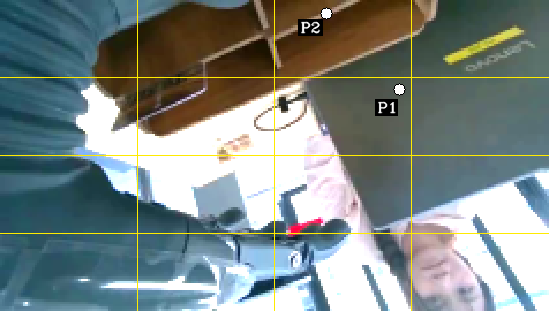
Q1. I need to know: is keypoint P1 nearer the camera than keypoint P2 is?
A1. No

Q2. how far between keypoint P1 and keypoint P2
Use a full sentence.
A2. Keypoint P2 lies at a distance from keypoint P1 of about 174 millimeters.

